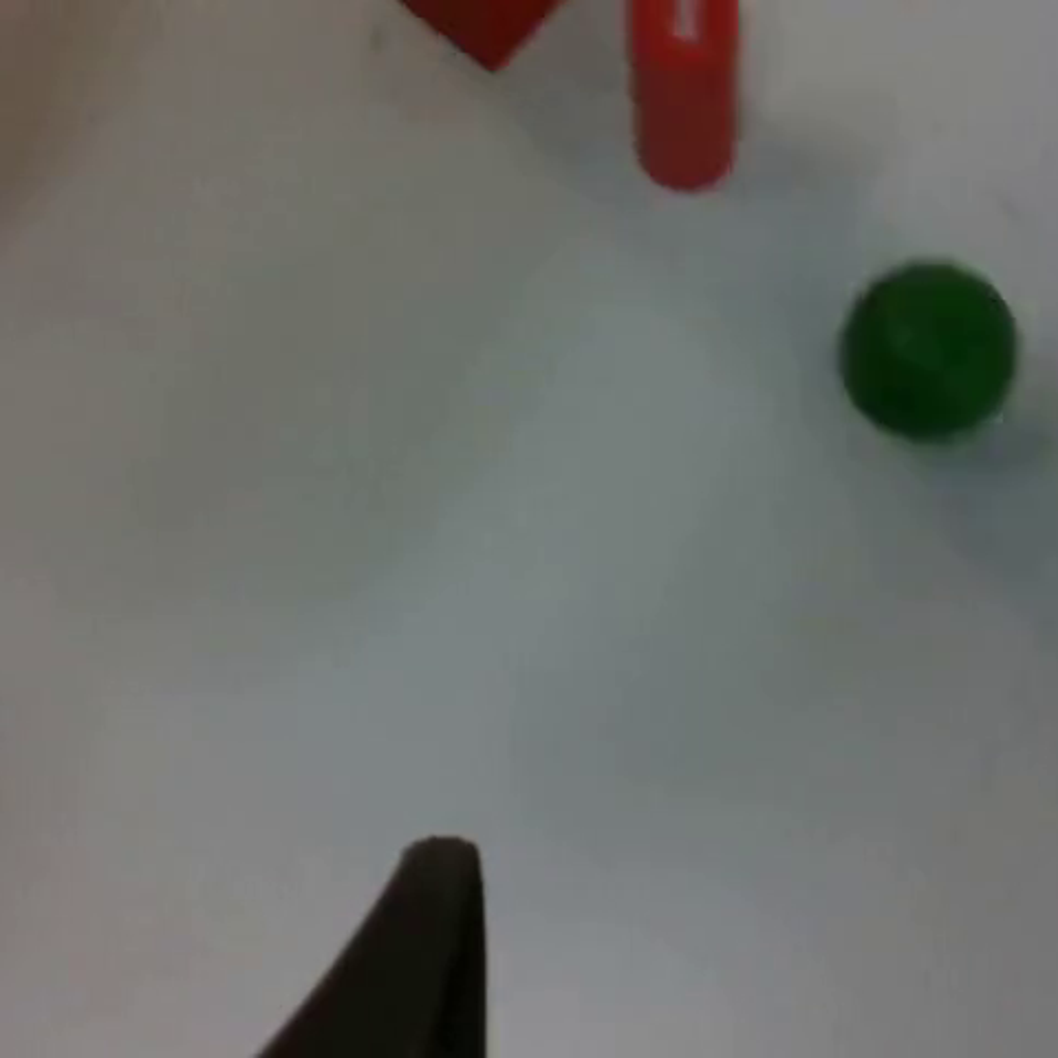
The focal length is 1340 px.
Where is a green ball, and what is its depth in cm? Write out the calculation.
Position in the image: (929, 336)
Endpoints: (930, 263), (930, 439)
Size in pixels = 439 - 263 = 176 px
Real size ≈ 4.3 cm
Depth = focal length · real size / size in pixels = 1340 · 4.3 / 176 = 32.7 cm
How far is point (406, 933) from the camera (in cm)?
9.5
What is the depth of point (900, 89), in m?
0.395
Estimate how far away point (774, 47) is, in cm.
40.2
